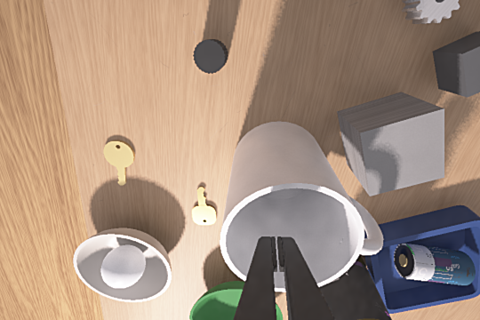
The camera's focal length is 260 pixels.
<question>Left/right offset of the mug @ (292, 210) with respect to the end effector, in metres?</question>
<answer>0.022 metres to the right</answer>
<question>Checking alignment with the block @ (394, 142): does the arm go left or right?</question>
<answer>right</answer>
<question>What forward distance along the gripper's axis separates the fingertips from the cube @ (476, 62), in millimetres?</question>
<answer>about 80 millimetres</answer>
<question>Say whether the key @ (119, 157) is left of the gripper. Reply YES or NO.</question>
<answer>YES</answer>
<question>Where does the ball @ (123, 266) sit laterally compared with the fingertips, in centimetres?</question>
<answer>13.4 centimetres to the left</answer>
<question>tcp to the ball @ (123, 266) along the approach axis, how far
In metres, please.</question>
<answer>about 0.063 metres</answer>
